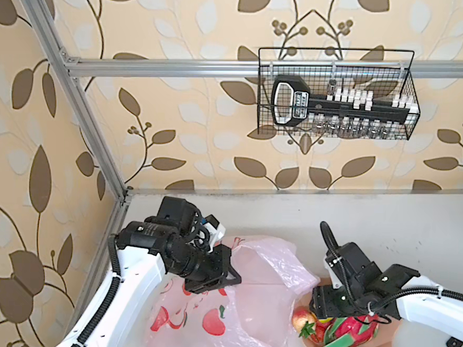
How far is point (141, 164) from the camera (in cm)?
119.3
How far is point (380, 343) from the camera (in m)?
0.879
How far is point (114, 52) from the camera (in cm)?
92.8
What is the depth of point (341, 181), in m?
1.233
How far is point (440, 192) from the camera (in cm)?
125.2
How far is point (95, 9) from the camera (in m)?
0.852
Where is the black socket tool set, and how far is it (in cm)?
(340, 110), 85.7 cm
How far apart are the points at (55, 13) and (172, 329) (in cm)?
74.6
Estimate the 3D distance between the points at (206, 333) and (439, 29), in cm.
83.7
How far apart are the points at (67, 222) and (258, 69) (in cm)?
61.2
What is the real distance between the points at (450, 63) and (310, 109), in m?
0.375
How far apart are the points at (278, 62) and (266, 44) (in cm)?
5.1
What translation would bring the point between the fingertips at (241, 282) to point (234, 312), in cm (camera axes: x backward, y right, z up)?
4.9, -0.7, -5.0
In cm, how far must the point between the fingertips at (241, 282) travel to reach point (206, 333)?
11.9
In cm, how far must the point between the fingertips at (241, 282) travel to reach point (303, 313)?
16.4
